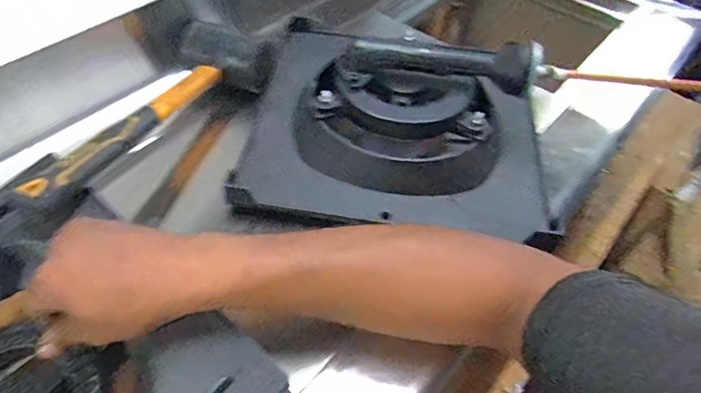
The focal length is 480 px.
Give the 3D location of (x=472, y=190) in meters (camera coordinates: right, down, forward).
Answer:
(0.115, -0.005, 0.467)

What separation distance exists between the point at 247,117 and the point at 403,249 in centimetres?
28.6

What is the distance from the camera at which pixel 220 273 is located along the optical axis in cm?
29.3

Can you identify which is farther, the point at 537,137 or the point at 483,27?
the point at 483,27

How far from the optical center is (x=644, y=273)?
1423 mm

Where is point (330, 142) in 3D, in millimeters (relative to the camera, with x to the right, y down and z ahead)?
(-20, -52, 467)

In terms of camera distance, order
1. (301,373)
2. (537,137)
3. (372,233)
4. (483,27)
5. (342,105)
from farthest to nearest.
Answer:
1. (483,27)
2. (537,137)
3. (342,105)
4. (301,373)
5. (372,233)

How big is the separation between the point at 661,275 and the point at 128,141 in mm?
1502

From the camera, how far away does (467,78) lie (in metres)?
0.48

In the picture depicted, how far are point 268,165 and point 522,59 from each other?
251mm

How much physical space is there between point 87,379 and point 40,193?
0.14m

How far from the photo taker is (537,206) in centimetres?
46.9

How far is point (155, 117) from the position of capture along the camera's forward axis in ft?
1.43

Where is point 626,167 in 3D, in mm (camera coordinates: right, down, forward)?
(526, -54, 970)

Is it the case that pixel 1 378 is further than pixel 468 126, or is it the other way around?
pixel 468 126

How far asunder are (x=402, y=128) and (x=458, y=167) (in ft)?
0.21

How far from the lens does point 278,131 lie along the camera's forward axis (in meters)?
0.49

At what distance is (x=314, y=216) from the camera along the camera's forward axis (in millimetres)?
436

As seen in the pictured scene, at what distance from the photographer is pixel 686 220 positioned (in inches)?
51.55

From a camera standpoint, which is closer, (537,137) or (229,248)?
(229,248)

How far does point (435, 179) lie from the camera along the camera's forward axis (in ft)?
1.51

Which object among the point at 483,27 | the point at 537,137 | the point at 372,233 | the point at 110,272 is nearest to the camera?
the point at 110,272

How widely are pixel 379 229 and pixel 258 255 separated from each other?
8.9 cm
